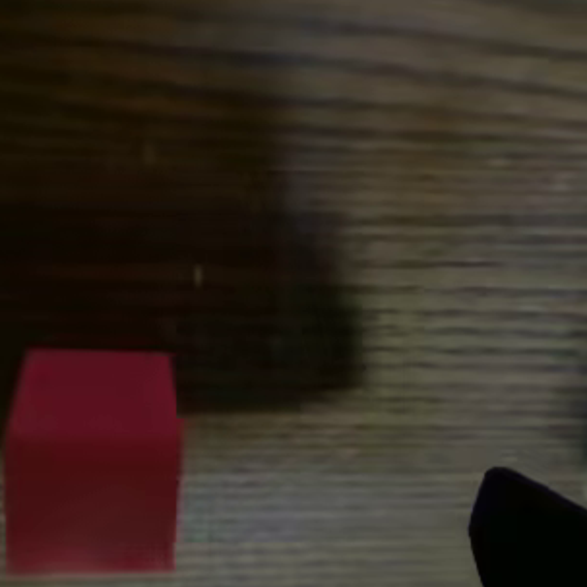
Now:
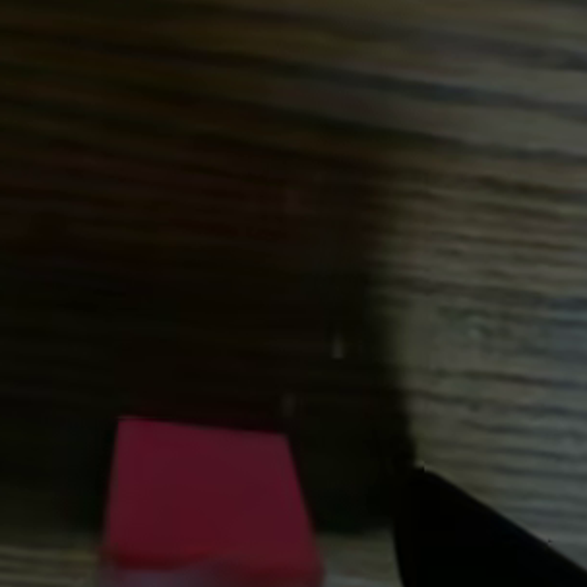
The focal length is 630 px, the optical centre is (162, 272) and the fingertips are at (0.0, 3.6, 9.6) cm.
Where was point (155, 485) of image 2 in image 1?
[53, 390]
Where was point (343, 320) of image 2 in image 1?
[209, 253]
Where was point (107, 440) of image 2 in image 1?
[15, 367]
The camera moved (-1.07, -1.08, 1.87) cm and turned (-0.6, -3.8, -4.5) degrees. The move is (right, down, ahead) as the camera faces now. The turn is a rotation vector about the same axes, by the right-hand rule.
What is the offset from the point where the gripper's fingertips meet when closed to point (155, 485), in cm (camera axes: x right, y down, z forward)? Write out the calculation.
Match in image 1: (53, 390)
Lens distortion: small
Corrected for the turn = (53, 390) rotated by (0.6, 3.8, 4.5) degrees = (87, 375)
Disparity in y = 375 - 485 = -110 px
Pixels from centre = 375 - 272 = 103 px
Depth = (focal length × move down - pixels from centre × move ahead) / disparity = (630 × (-1.08) - 103 × 1.87) / (-110) = (-680.4 - 192.61) / (-110) = -873.01 / (-110) = 7.9 cm
Right of the camera = (x - centre x) × depth / focal length = (155 - 162) × 7.9 / 630 = -0.1 cm
Down from the camera = (y - centre y) × depth / focal length = (485 - 272) × 7.9 / 630 = 2.7 cm
From the fingertips = (right, down, depth) - fingertips = (-0.1, 2.7, 7.9) - (0.0, 3.6, 9.6) = (-0.1, -0.9, -1.7) cm
Between the fingers? maybe
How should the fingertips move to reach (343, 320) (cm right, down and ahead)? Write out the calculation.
Match in image 1: (209, 253)
Lens distortion: small
Corrected for the turn = (209, 253) rotated by (0.6, 3.8, 4.5) degrees = (253, 252)
Disparity in x = 253 - 343 = -90 px
Pixels from centre = 253 - 162 = 91 px
Depth = (focal length × move right - pixels from centre × move ahead) / disparity = (630 × (-1.07) - 91 × 1.87) / (-90) = (-674.1 - 170.17) / (-90) = -844.27 / (-90) = 9.4 cm
Right of the camera = (x - centre x) × depth / focal length = (343 - 162) × 9.4 / 630 = 2.7 cm
Down from the camera = (y - centre y) × depth / focal length = (320 - 272) × 9.4 / 630 = 0.7 cm
From the fingertips = (right, down, depth) - fingertips = (2.7, 0.7, 9.4) - (0.0, 3.6, 9.6) = (2.7, -2.9, -0.2) cm
Between the fingers? no
